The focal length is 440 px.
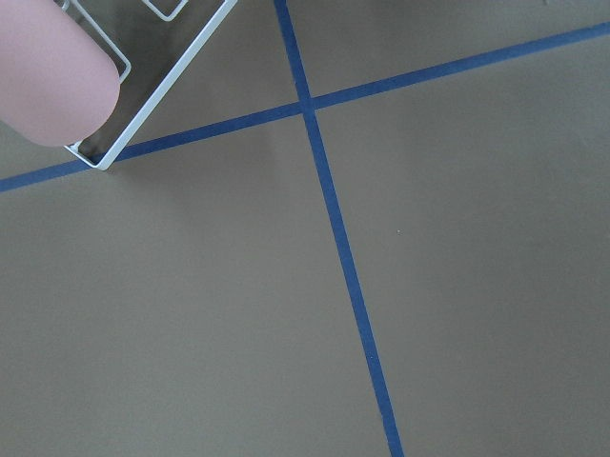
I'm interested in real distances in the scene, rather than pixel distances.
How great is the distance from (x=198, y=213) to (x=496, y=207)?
0.775 feet

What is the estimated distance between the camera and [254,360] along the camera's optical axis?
35.2 cm

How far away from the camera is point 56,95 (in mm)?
262

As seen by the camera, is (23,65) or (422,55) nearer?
(23,65)

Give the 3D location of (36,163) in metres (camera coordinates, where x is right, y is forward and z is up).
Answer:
(-0.217, 0.357, 0.055)

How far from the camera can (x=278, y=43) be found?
0.36 meters

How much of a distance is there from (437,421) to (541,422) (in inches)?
3.21

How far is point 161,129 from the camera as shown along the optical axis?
0.36 m

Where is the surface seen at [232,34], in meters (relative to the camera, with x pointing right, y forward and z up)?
(-0.059, 0.356, 0.158)

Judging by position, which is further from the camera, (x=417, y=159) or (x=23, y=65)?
(x=417, y=159)

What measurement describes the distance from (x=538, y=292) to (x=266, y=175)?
0.23m

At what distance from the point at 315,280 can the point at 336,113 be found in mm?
134

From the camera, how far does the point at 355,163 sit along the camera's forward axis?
0.35m

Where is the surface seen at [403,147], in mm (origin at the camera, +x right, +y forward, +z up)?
(78, 353, 67)

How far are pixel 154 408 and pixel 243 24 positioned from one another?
316 mm

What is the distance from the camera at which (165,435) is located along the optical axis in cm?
35.2

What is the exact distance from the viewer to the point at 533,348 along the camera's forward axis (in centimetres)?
34.8

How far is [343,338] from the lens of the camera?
0.35 metres

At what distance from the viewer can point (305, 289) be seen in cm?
35.2

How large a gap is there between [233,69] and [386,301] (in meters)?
0.22
